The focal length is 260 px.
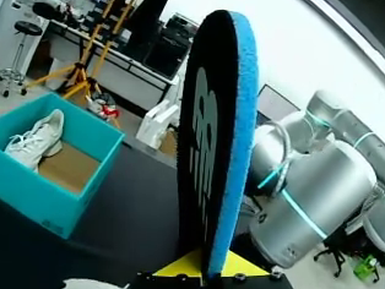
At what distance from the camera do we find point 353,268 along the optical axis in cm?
284.9

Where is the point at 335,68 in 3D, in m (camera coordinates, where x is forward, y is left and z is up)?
(3.017, -1.909, 1.037)

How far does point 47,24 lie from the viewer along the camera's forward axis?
2.26m

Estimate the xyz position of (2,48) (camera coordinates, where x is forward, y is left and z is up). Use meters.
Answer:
(2.310, 2.270, 1.136)

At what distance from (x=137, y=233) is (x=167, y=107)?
95.57 inches

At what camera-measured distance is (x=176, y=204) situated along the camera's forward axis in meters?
0.89

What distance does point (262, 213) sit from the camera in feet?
1.16

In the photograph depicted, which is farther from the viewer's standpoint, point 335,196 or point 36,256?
point 36,256

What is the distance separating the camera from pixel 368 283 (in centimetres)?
266.3

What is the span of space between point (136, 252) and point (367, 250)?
145.83 inches

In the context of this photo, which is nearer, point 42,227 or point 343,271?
point 42,227

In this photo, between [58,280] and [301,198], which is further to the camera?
[58,280]

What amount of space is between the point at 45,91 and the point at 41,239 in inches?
104.00

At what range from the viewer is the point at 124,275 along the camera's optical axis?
1.727ft

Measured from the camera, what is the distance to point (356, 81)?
3.06 metres

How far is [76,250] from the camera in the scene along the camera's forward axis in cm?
51.2

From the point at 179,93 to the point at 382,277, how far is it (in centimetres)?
433.6
